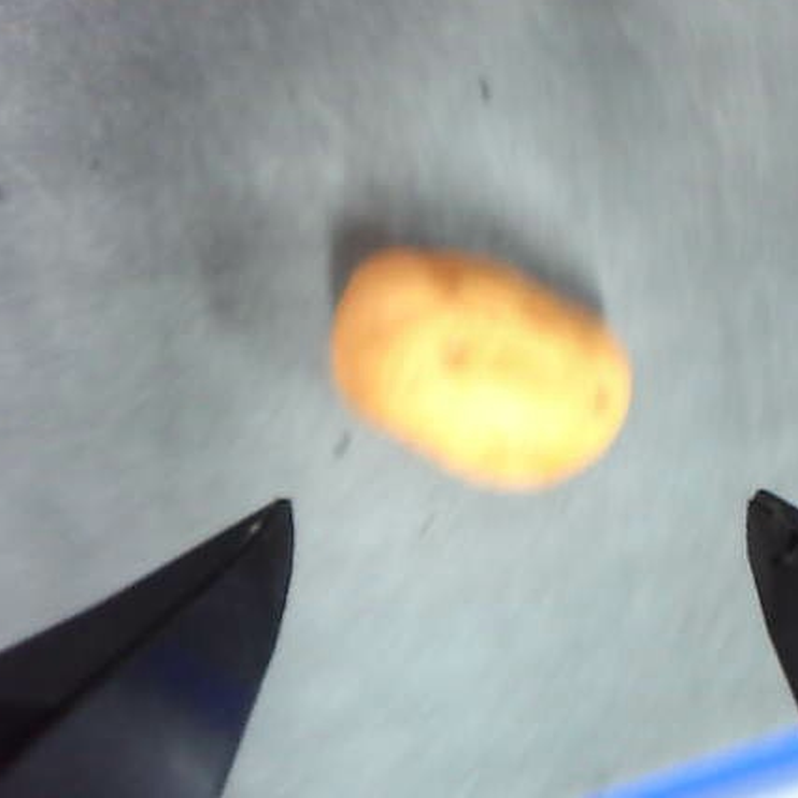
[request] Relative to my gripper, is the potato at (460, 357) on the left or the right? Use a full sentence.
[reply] The lateral correction needed for the potato at (460, 357) is to the left.
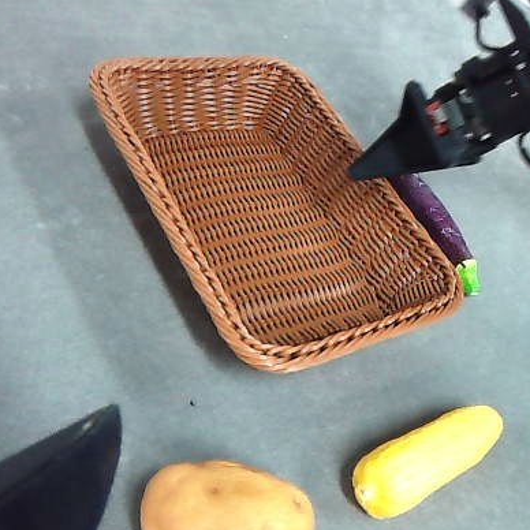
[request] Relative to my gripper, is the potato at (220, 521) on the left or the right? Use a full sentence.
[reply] The lateral correction needed for the potato at (220, 521) is to the left.
